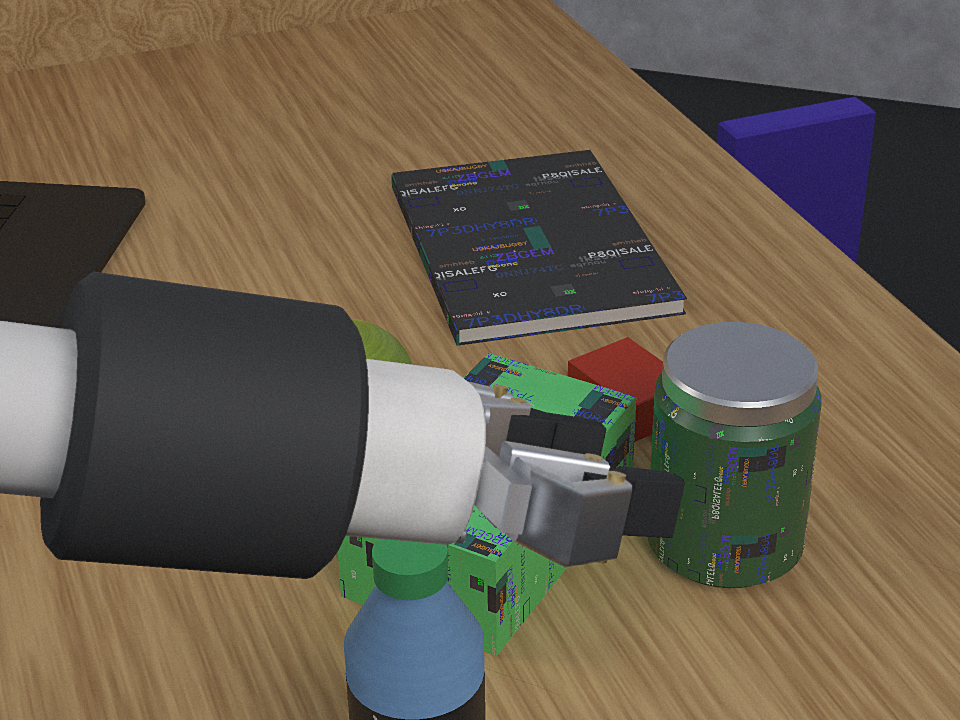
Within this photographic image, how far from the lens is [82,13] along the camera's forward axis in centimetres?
145.9

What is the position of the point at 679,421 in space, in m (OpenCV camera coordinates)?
(0.100, 0.031, 0.838)

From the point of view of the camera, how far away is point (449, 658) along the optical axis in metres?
0.67

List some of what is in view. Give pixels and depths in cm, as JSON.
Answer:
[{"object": "jar", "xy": [736, 451], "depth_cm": 82.8}]

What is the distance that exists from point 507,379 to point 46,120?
24.12 inches

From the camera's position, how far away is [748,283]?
1.15m

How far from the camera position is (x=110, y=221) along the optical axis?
120.7 cm

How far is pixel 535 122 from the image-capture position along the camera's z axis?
4.475ft

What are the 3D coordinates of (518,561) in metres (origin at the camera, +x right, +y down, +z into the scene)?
(0.019, 0.100, 0.835)

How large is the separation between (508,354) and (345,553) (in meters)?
0.25

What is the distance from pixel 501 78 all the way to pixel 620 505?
3.506 ft

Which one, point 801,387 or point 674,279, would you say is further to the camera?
point 674,279

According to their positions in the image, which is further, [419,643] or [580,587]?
[580,587]

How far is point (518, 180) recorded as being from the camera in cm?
125.1

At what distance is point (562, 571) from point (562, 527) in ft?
1.65

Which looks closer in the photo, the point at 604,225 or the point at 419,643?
the point at 419,643

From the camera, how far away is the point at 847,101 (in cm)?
204.3

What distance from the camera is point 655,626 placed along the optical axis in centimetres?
86.1
